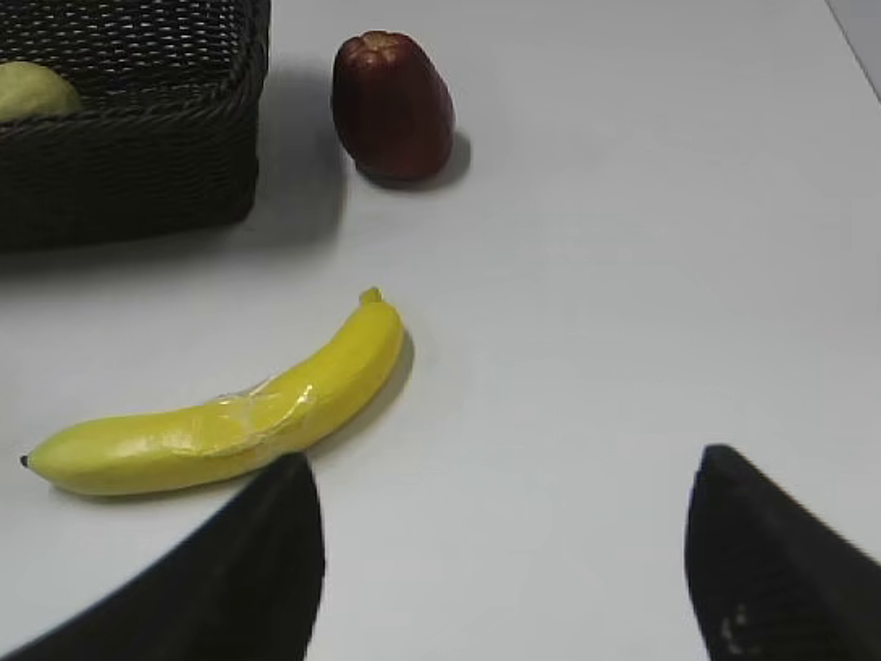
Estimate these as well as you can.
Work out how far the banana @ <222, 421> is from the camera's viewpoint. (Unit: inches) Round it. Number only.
15

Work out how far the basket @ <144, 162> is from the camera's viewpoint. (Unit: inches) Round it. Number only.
17

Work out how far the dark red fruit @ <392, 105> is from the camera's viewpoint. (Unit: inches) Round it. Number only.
19

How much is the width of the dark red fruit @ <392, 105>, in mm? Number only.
75

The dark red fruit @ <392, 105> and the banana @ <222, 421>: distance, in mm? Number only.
219

